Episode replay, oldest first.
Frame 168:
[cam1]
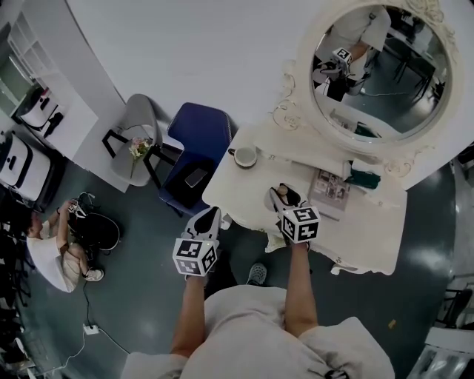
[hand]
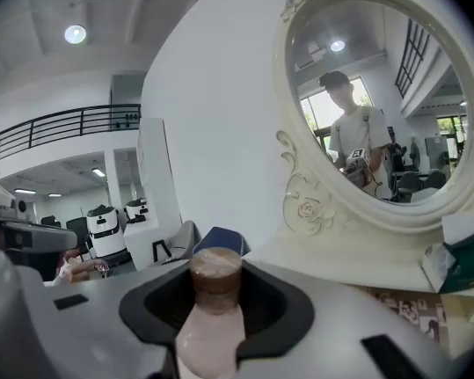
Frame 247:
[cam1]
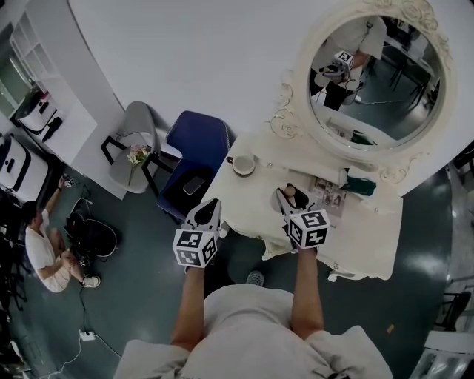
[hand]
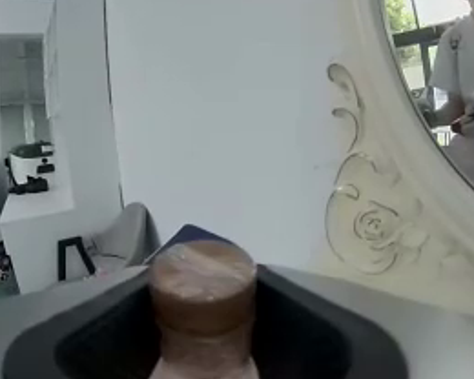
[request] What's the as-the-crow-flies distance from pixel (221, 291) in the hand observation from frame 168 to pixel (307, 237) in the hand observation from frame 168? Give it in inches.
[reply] about 13.9in
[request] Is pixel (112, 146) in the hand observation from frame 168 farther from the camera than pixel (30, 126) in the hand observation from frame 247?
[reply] nope
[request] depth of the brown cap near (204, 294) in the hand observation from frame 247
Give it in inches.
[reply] about 3.3in
